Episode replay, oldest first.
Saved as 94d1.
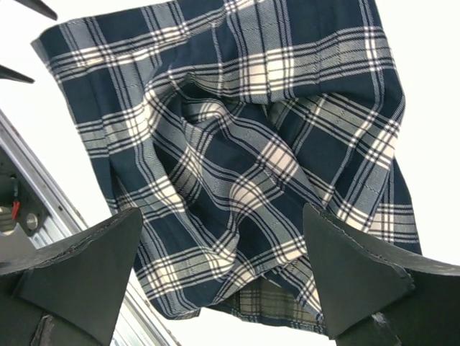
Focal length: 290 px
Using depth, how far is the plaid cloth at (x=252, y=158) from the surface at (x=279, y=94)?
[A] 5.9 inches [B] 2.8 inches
[B] 2.8 inches
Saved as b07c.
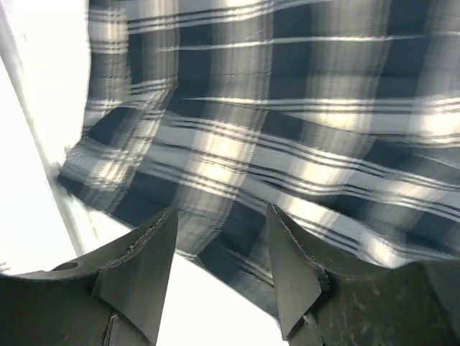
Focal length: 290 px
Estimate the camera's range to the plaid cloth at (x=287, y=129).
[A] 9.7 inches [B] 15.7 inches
[A] 9.7 inches
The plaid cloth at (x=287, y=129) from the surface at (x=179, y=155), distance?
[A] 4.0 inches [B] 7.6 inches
[A] 4.0 inches
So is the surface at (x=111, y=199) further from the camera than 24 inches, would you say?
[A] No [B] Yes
[A] No
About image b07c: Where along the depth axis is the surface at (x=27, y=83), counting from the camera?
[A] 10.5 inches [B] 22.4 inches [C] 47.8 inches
[A] 10.5 inches
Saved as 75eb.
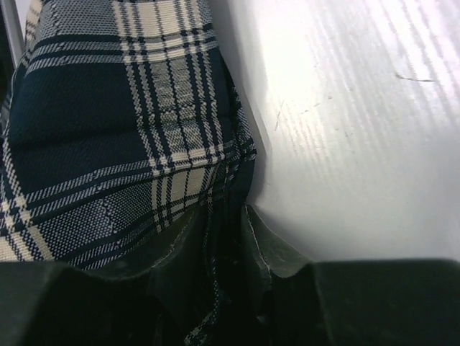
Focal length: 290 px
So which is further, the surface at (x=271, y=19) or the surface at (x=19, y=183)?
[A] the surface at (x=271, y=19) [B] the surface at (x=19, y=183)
[A] the surface at (x=271, y=19)
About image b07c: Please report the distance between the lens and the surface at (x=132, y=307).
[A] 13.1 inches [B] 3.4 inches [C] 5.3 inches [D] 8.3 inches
[B] 3.4 inches
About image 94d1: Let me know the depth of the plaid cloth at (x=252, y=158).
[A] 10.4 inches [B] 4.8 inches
[A] 10.4 inches
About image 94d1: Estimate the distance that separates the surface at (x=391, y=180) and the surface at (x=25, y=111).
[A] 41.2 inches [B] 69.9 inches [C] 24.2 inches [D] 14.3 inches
[C] 24.2 inches
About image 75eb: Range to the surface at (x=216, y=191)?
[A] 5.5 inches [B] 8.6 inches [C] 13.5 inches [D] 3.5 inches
[A] 5.5 inches
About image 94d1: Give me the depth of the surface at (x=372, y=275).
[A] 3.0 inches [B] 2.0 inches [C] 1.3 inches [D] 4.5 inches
[A] 3.0 inches
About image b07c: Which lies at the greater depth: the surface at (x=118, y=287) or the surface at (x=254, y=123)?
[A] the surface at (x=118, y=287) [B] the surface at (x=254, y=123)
[B] the surface at (x=254, y=123)
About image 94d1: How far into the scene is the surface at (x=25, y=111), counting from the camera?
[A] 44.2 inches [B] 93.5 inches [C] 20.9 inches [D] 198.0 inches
[C] 20.9 inches
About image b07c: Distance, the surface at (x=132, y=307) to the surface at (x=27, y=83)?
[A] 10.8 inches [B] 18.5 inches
[A] 10.8 inches
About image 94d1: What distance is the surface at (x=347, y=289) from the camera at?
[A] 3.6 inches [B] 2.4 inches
[A] 3.6 inches
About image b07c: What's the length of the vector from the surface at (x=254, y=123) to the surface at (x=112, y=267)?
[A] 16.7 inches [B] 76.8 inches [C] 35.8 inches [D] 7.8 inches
[D] 7.8 inches
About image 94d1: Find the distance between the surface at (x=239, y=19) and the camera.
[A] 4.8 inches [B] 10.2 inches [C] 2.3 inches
[B] 10.2 inches
